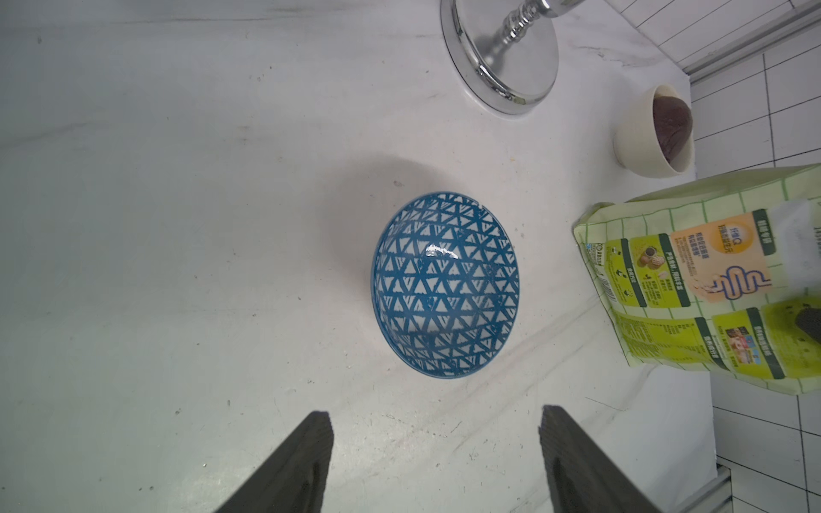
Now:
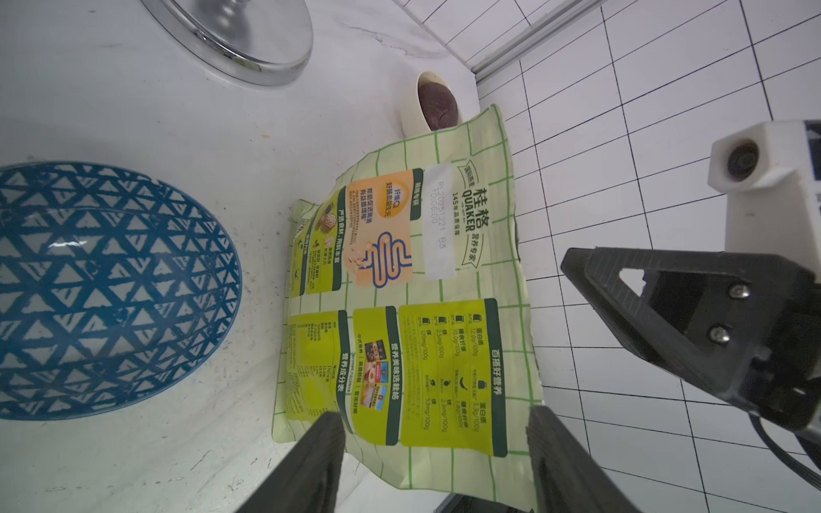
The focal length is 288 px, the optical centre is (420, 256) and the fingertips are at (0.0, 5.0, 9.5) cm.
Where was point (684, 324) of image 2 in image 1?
out of view
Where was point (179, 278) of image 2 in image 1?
[487, 280]
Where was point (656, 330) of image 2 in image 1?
out of view
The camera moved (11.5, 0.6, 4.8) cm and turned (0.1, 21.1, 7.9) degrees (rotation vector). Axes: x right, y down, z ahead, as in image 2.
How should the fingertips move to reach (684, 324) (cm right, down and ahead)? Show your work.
In image 1: out of view, so can't triangulate
Depth: about 13.5 cm
Right of the camera: about 12.4 cm
Down from the camera: about 3.0 cm
Offset = (right, down, depth) - fingertips = (12.4, 3.0, 13.5) - (0.0, 5.0, 9.5) = (12.4, -2.0, 4.0) cm
Between the fingers? no
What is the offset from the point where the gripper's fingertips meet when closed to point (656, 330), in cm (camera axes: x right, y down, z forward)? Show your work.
In image 1: out of view, so can't triangulate
Depth: about 12.3 cm
Right of the camera: about 10.1 cm
Down from the camera: about 3.0 cm
Offset = (right, down, depth) - fingertips = (10.1, 3.0, 12.3) - (0.0, 5.0, 9.5) = (10.1, -2.0, 2.8) cm
Between the fingers? no
